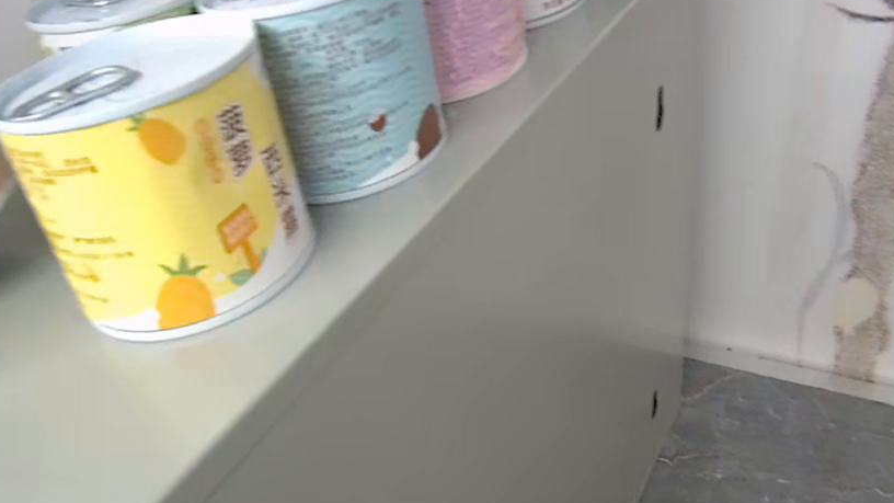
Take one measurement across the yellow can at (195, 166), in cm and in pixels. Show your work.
True size ≈ 6.8 cm
Opposite edges: (43, 225), (284, 133)
Apparent size = √((284 − 43)² + (225 − 133)²) = 258 px
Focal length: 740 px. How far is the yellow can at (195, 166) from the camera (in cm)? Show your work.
Depth = focal length × true size ÷ apparent size = 740 × 6.8 ÷ 258 = 19.5 cm
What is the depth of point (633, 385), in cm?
49.2
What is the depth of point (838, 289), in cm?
62.0
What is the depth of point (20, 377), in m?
0.211
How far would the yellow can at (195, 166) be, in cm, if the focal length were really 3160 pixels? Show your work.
Depth = focal length × true size ÷ apparent size = 3160 × 6.8 ÷ 258 = 83.3 cm
